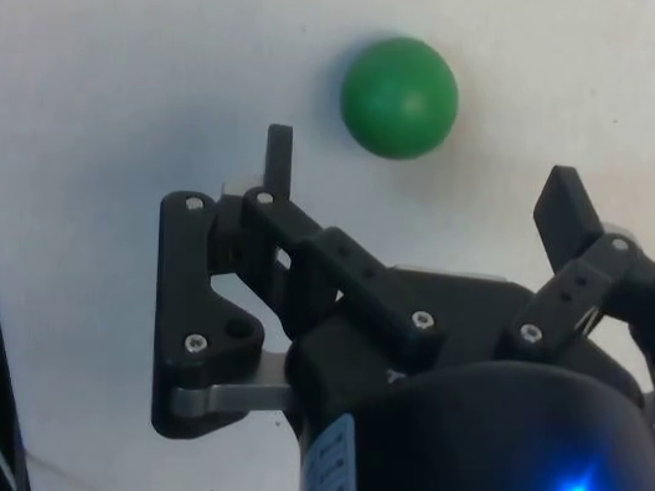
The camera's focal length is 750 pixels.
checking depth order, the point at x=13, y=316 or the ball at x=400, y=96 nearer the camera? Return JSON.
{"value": "ball at x=400, y=96"}

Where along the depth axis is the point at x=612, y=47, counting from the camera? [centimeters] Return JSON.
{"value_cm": 28.4}

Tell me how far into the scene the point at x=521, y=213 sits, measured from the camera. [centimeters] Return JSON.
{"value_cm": 33.3}

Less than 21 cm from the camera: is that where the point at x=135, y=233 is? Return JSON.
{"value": false}

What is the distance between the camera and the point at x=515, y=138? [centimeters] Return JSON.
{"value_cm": 31.0}

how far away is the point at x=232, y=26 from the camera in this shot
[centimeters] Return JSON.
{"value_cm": 29.0}

